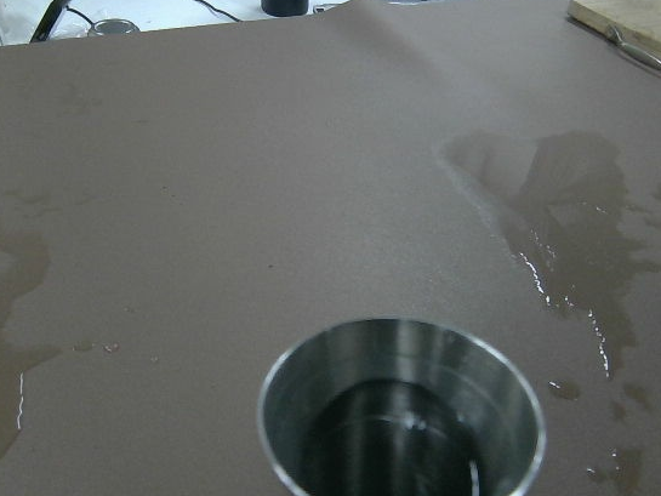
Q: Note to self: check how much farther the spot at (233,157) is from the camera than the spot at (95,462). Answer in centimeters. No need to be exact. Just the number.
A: 15
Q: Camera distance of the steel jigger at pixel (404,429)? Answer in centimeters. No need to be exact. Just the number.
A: 22
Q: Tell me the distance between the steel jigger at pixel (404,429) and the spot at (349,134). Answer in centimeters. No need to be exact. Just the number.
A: 23
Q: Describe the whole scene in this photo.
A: A shiny metal cup stands in the foreground on a brownish-grey surface with wet patches and droplets on both sides. Along the top edge, a white area holds dark cables and a black object, and part of a light wooden board is visible in the top right corner.
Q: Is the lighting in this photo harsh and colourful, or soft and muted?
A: Soft and muted
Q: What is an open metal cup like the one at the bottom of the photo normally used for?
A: Holding or measuring liquids
